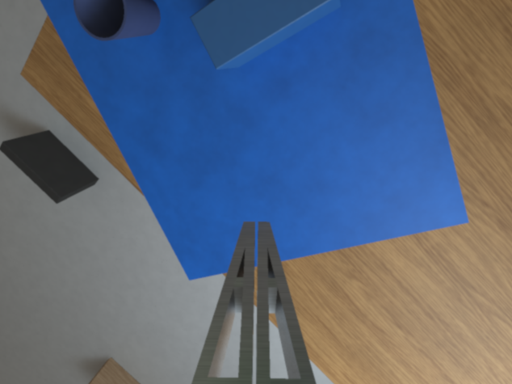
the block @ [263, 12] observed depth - 31 centimetres
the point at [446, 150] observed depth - 38 centimetres
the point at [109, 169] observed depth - 157 centimetres
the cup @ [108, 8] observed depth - 38 centimetres
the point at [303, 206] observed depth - 46 centimetres
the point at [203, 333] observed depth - 184 centimetres
